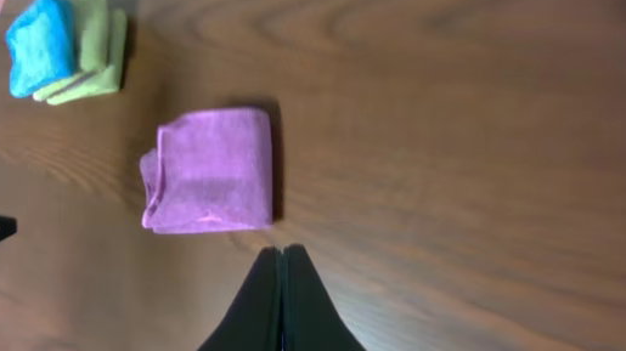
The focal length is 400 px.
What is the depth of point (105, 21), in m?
0.552
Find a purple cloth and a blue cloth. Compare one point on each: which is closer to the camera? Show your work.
Purple cloth: pixel (206, 169), depth ≈ 39.6 cm
Blue cloth: pixel (39, 35), depth ≈ 53.6 cm
Comparison: 39.6 < 53.6
Closer to the camera: purple cloth
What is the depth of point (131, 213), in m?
0.493
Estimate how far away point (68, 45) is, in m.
0.529
